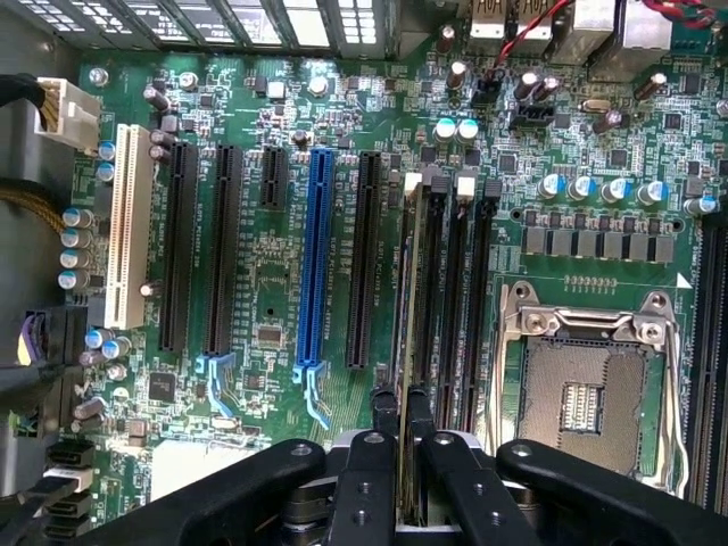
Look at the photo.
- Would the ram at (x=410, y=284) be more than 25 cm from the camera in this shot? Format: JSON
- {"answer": false}
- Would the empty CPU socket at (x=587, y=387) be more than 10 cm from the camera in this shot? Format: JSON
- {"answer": true}
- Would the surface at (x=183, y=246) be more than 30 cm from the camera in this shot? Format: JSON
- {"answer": false}
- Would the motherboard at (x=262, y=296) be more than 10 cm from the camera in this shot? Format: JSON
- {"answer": true}
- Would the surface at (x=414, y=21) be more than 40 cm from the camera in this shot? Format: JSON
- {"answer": false}
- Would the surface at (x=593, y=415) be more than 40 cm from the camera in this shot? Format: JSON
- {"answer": false}
